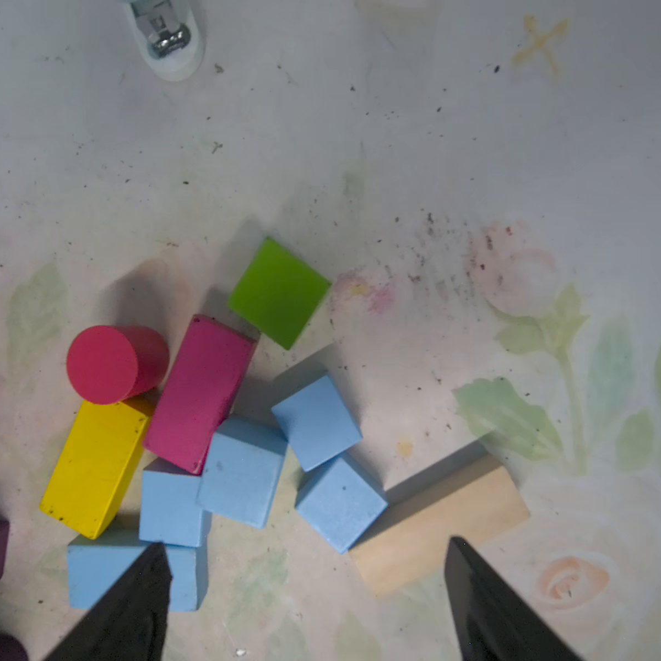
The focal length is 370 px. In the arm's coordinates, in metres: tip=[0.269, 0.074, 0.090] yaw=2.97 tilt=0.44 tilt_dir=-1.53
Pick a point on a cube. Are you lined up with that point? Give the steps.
Cube: pixel (313, 416)
Where the gripper would land: (315, 464)
Gap right in the image ≈ -0.001 m
Gap up in the image ≈ 0.019 m
Image right, in the arm's axes = (cos(yaw), sin(yaw)) = (cos(2.97), sin(2.97)) = (-0.985, 0.171)
Image up, in the arm's axes = (-sin(yaw), cos(yaw)) = (-0.171, -0.985)
Move = gap right × image right + gap up × image up = -0.001 × (-0.985, 0.171) + 0.019 × (-0.171, -0.985) = (-0.002, -0.019) m
Goal = tip + move = (0.269, 0.074) + (-0.002, -0.019) = (0.267, 0.055) m
Distance to move = √((-0.002)² + (-0.019)²) = 0.019 m
Lined up (within 0.02 m)? 0.019 < 0.02, so yes
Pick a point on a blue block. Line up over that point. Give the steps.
Blue block: pixel (343, 503)
Where the gripper would land: (315, 464)
Gap right in the image ≈ 0.012 m
Gap up in the image ≈ -0.015 m
Image right, in the arm's axes = (cos(yaw), sin(yaw)) = (cos(2.97), sin(2.97)) = (-0.985, 0.171)
Image up, in the arm's axes = (-sin(yaw), cos(yaw)) = (-0.171, -0.985)
Move = gap right × image right + gap up × image up = 0.012 × (-0.985, 0.171) + (-0.015) × (-0.171, -0.985) = (-0.009, 0.017) m
Goal = tip + move = (0.269, 0.074) + (-0.009, 0.017) = (0.260, 0.091) m
Distance to move = √((-0.009)² + 0.017²) = 0.019 m
Lined up before moving (within 0.02 m)? 0.019 < 0.02, so yes
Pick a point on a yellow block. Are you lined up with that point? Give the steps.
Yellow block: pixel (101, 455)
Where the gripper would land: (315, 464)
Gap right in the image ≈ -0.095 m
Gap up in the image ≈ 0.001 m
Image right, in the arm's axes = (cos(yaw), sin(yaw)) = (cos(2.97), sin(2.97)) = (-0.985, 0.171)
Image up, in the arm's axes = (-sin(yaw), cos(yaw)) = (-0.171, -0.985)
Move = gap right × image right + gap up × image up = -0.095 × (-0.985, 0.171) + 0.001 × (-0.171, -0.985) = (0.093, -0.017) m
Goal = tip + move = (0.269, 0.074) + (0.093, -0.017) = (0.362, 0.057) m
Distance to move = √(0.093² + (-0.017)²) = 0.095 m
Lined up (within 0.02 m)? 0.095 ≥ 0.02, so no
